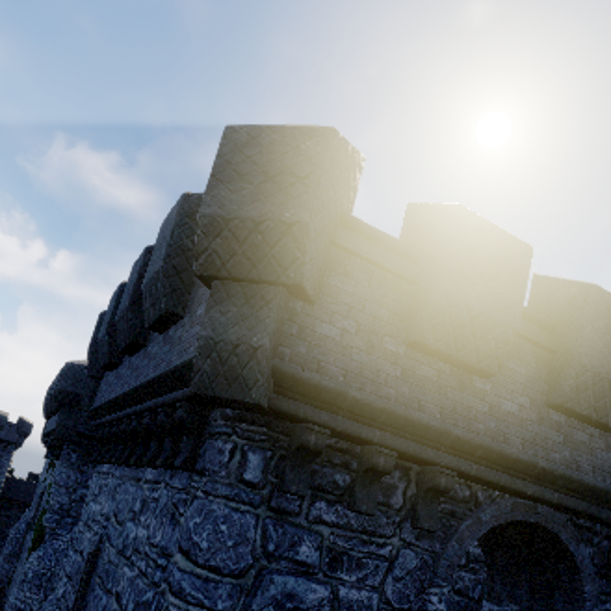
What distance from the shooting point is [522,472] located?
804 centimetres

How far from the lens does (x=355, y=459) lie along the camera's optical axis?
7.36 m

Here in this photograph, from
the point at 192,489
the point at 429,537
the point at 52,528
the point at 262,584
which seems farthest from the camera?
the point at 52,528

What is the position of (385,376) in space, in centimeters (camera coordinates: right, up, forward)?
(99, -89, 725)

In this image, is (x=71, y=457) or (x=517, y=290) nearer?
(x=517, y=290)

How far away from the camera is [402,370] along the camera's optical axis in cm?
738

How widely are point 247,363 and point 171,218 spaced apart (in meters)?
3.66

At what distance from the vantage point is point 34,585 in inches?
847

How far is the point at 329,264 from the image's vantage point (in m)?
7.23

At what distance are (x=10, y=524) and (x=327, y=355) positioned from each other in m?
75.0

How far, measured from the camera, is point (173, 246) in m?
8.85

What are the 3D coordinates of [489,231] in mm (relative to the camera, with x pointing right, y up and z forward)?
(2333, 887, 7812)

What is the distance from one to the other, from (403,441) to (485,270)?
237 centimetres

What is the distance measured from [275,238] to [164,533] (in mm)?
4086

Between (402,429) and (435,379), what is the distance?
2.66 ft

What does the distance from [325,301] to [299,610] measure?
145 inches

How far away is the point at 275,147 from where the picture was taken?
707 centimetres

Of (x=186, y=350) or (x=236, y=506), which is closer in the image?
(x=236, y=506)

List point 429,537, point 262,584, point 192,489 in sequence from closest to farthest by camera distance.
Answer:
point 262,584, point 192,489, point 429,537

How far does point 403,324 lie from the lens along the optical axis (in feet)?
24.8

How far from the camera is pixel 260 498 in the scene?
6677 mm

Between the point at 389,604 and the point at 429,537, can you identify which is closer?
the point at 389,604

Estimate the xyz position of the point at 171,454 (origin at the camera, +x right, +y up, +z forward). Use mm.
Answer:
(-1892, -2115, 8197)
